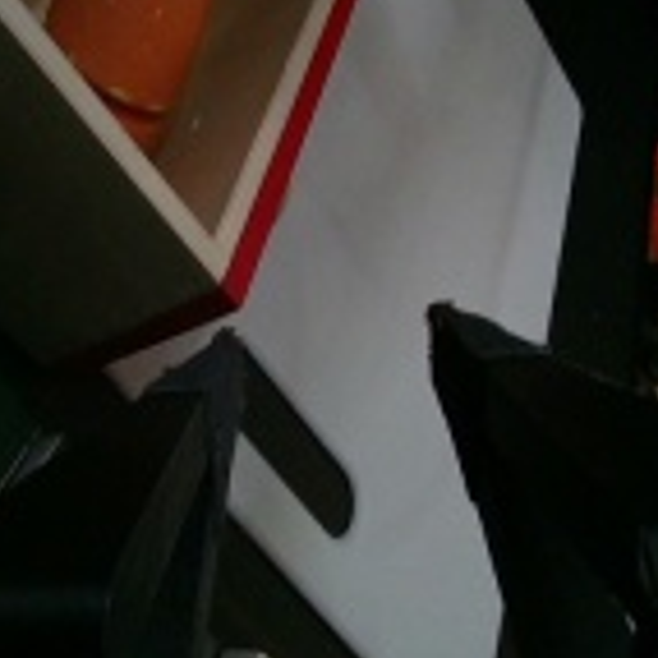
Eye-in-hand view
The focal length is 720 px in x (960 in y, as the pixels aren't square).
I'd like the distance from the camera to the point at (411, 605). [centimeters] 32.1
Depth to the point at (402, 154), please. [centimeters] 36.7
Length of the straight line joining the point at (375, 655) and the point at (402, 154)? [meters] 0.179
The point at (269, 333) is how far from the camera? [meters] 0.290
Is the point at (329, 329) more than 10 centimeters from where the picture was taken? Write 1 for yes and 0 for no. 1
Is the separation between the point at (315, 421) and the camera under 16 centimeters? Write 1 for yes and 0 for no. 0
